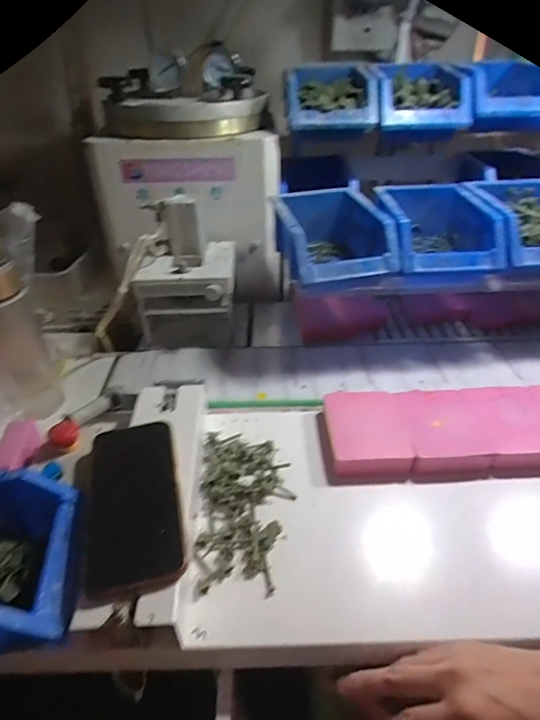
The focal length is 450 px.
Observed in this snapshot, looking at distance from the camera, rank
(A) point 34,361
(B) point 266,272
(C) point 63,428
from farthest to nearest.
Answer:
(B) point 266,272, (A) point 34,361, (C) point 63,428

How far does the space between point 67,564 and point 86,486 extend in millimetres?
70

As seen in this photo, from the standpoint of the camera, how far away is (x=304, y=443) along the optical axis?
0.488m

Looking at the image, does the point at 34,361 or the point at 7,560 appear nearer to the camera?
the point at 7,560

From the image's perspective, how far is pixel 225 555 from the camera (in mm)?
383

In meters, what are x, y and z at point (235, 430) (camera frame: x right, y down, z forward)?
(-0.039, 0.080, 0.512)

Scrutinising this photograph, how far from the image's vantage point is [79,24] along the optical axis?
84.3cm

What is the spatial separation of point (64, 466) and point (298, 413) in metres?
0.257

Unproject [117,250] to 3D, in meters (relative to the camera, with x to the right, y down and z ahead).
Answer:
(-0.247, -0.177, 0.720)

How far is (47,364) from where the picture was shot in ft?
1.810

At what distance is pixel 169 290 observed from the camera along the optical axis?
579mm

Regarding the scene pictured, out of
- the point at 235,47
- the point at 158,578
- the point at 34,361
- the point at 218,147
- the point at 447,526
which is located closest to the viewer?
the point at 158,578

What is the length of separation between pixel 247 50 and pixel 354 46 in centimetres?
22.1

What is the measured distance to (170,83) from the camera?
0.679 metres

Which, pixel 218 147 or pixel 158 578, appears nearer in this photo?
pixel 158 578

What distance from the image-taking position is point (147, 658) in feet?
1.107

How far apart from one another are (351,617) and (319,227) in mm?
739

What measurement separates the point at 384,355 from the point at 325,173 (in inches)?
15.89

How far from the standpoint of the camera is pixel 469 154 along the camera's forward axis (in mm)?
676

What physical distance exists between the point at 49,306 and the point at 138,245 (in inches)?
10.97

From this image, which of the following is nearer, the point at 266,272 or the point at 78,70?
the point at 266,272

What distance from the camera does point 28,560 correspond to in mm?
374

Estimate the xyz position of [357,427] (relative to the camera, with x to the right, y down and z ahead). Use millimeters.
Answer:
(93, 72, 475)
